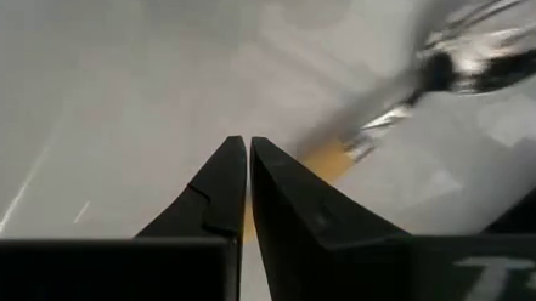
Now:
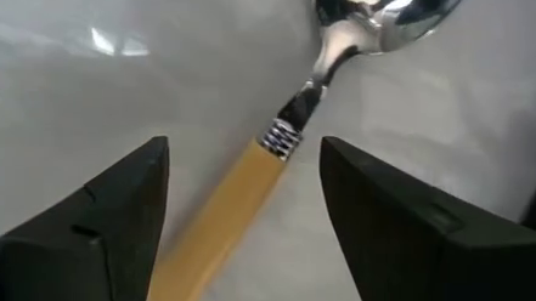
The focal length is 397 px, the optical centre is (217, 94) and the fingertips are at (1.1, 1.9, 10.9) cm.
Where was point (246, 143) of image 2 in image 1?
[332, 136]
